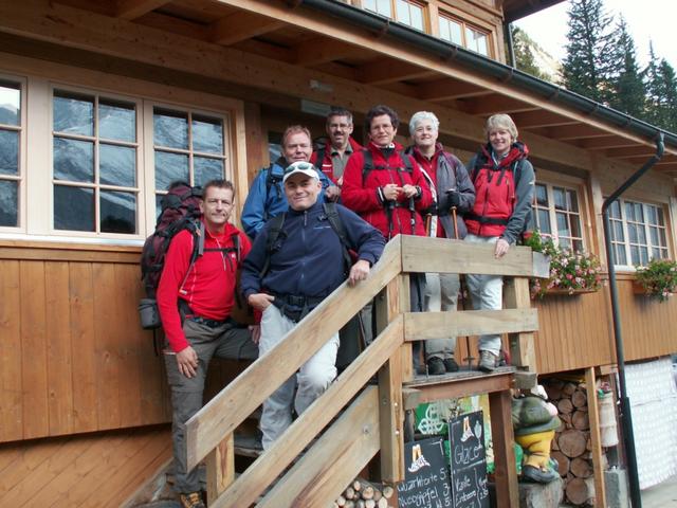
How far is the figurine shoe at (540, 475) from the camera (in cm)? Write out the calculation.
Edge pixels: (522, 472), (559, 477)
Actual span across the line of sight ~ 28.8 cm
Span in pixels = sqrt((559 - 522)**2 + (477 - 472)**2) = 37 px
Focal length ~ 680 px
Distance = focal length * actual span / span in pixels = 680 * 28.8 / 37 = 529.3 cm
